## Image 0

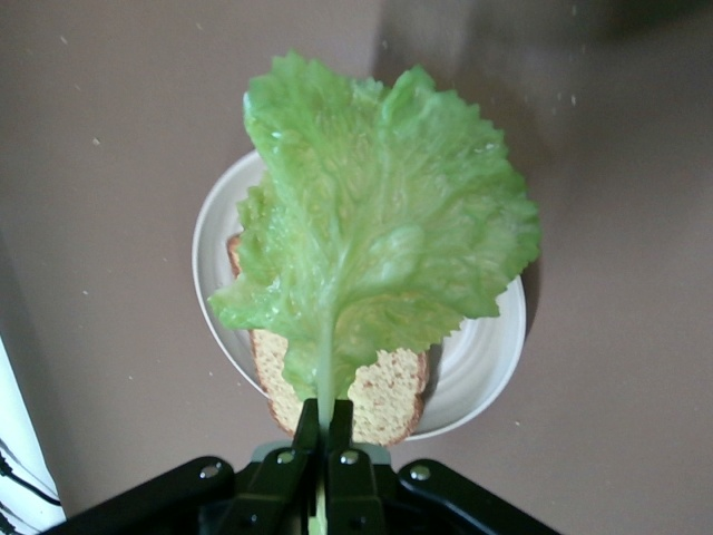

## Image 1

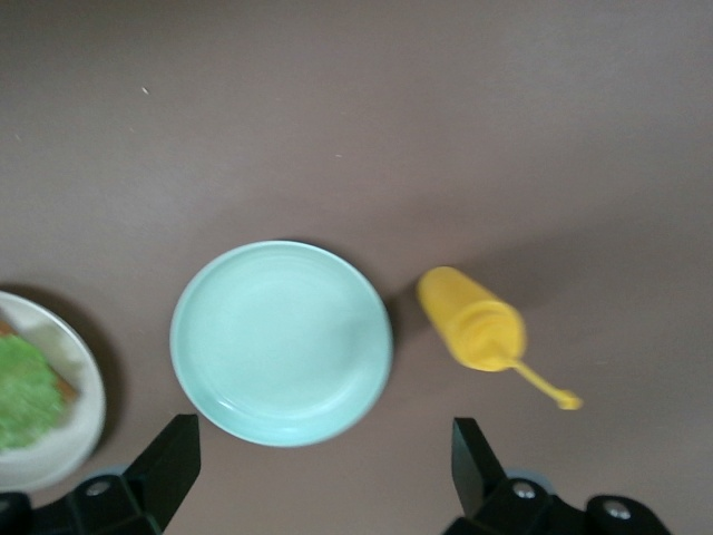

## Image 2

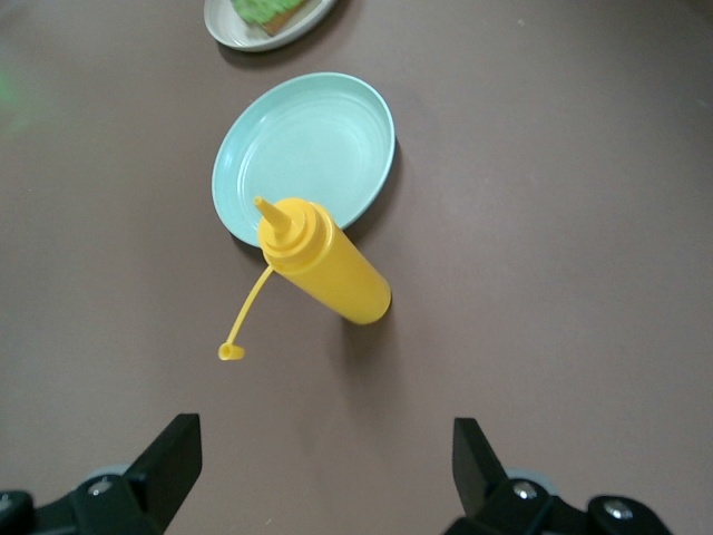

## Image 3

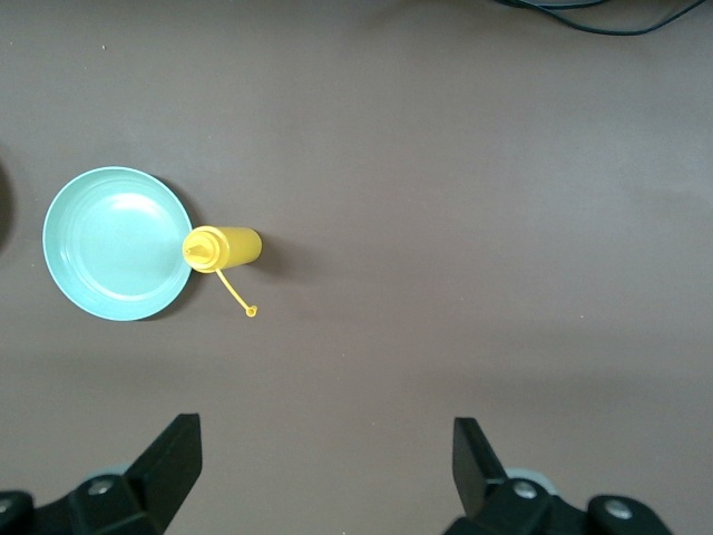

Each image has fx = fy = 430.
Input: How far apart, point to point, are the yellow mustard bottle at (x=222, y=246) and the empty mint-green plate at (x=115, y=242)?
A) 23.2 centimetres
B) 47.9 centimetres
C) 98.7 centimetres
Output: A) 23.2 centimetres
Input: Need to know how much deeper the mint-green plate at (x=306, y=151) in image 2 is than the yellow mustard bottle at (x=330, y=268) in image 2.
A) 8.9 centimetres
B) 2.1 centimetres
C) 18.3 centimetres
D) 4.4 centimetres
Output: C) 18.3 centimetres
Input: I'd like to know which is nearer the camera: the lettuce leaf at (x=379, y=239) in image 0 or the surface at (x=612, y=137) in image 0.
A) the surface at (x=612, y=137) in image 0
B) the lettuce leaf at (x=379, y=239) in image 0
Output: B) the lettuce leaf at (x=379, y=239) in image 0
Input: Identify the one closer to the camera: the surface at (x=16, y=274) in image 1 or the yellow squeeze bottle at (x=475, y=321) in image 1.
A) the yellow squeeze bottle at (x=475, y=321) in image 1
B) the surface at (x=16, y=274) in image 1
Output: A) the yellow squeeze bottle at (x=475, y=321) in image 1
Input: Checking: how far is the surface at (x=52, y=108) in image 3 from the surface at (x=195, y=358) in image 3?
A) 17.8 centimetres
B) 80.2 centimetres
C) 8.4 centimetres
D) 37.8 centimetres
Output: D) 37.8 centimetres
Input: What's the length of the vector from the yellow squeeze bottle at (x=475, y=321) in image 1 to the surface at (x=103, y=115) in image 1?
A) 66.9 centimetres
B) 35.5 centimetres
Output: B) 35.5 centimetres
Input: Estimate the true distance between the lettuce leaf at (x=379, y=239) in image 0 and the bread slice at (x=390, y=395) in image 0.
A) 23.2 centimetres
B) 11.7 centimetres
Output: B) 11.7 centimetres
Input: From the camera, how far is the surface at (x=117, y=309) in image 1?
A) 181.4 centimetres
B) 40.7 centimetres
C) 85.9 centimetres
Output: B) 40.7 centimetres
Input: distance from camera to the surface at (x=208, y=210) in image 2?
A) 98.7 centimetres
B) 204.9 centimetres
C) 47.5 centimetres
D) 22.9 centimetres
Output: C) 47.5 centimetres
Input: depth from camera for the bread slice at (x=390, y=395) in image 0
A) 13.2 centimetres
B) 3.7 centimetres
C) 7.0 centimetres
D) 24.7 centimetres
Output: D) 24.7 centimetres
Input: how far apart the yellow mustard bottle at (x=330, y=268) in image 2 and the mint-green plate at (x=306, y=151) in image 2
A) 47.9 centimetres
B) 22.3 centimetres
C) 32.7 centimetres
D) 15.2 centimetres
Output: B) 22.3 centimetres
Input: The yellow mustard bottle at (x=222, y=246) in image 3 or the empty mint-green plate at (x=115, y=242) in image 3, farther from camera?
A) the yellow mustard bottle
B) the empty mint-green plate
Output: B) the empty mint-green plate
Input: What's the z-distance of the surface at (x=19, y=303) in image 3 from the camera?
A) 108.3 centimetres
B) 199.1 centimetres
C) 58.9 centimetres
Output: C) 58.9 centimetres
